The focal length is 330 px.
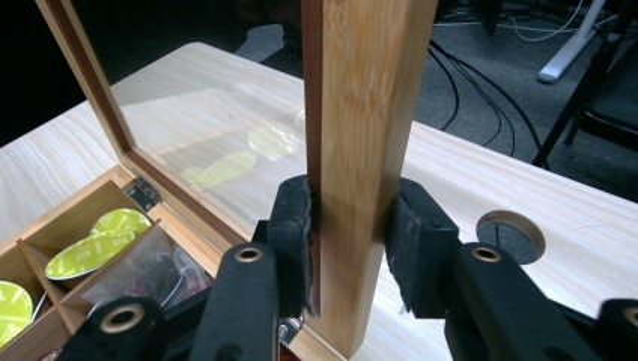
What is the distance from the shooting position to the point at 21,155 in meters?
0.408

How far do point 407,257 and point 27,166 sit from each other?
1.601 ft

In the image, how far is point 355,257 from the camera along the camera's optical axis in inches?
3.76

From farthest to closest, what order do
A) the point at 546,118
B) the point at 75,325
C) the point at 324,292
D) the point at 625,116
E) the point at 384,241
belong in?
the point at 546,118 → the point at 625,116 → the point at 75,325 → the point at 324,292 → the point at 384,241

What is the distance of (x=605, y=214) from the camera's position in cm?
26.4

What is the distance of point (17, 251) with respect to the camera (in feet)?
0.726

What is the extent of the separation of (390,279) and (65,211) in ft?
0.804

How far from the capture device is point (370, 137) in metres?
0.073

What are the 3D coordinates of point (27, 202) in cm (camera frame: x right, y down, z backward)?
(-31.5, 2.4, -35.2)

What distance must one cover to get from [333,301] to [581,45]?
186.1 centimetres

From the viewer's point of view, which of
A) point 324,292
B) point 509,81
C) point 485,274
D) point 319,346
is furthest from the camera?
point 509,81

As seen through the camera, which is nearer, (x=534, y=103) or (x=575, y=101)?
(x=575, y=101)

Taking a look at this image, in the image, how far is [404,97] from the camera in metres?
0.069

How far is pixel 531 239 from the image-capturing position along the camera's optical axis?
0.853ft

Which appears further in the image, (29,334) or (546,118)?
(546,118)

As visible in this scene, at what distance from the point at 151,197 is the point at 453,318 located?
0.223 meters

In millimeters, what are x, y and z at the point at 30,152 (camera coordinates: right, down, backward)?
(-363, -35, -410)

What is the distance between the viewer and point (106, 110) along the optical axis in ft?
0.737

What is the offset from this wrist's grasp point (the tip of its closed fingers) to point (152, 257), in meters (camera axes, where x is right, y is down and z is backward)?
(-0.113, 0.042, -0.091)

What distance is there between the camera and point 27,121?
2.110ft

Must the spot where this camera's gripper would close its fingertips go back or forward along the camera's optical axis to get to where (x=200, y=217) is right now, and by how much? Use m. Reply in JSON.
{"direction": "forward", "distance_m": 0.089}

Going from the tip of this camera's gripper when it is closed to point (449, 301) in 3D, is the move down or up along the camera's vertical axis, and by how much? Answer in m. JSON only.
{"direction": "down", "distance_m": 0.021}

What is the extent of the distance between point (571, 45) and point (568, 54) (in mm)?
75

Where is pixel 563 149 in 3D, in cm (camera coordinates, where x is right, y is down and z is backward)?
(83.5, -10.4, -110.5)

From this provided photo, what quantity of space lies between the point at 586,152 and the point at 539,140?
0.139 metres

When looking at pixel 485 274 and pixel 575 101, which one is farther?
pixel 575 101

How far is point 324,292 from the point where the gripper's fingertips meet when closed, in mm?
38
